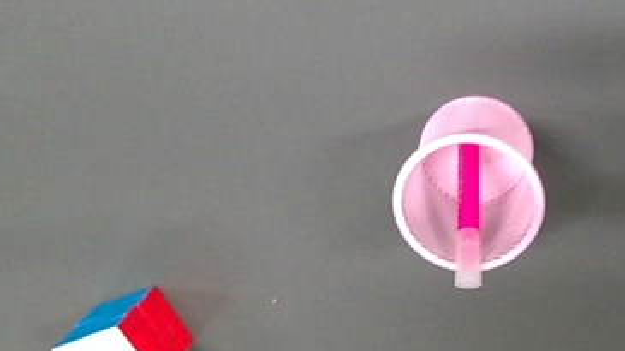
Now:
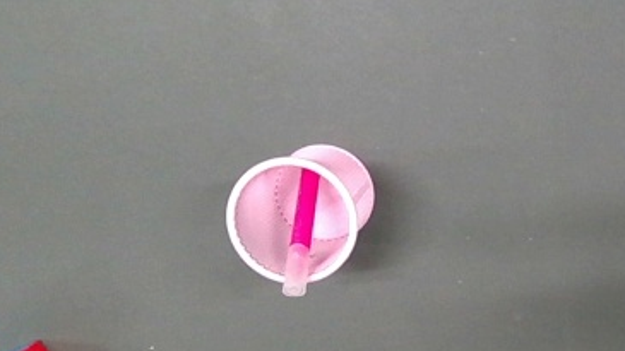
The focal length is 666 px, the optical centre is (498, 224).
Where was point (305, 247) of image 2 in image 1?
[476, 231]
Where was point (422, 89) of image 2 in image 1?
[602, 39]
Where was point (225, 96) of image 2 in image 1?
[370, 34]
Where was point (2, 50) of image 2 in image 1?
out of view
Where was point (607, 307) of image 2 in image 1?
out of view
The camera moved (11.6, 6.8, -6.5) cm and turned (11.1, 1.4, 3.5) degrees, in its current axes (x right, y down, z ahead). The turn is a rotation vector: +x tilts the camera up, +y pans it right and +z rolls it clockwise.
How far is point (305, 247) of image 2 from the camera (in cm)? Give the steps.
Match in image 1: (476, 231)
Lens distortion: small
Corrected for the turn = (476, 231) rotated by (-11.1, -1.4, -3.5) degrees = (463, 364)
Disparity in x = 463 - 305 = 158 px
Pixels from centre = 463 - 498 = -35 px
Depth = (focal length * move right - pixels from centre * move ahead) / disparity = (666 * 11.6 - (-35) * (-6.5)) / 158 = (7725.6 - 227.5) / 158 = 7498.1 / 158 = 47.5 cm
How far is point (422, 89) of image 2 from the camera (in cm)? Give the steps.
Match in image 1: (602, 39)
Lens distortion: small
Corrected for the turn = (602, 39) rotated by (-11.1, -1.4, -3.5) degrees = (575, 168)
Disparity in x = 575 - 422 = 153 px
Pixels from centre = 575 - 498 = 77 px
Depth = (focal length * move right - pixels from centre * move ahead) / disparity = (666 * 11.6 - 77 * (-6.5)) / 153 = (7725.6 - (-500.5)) / 153 = 8226.1 / 153 = 53.8 cm
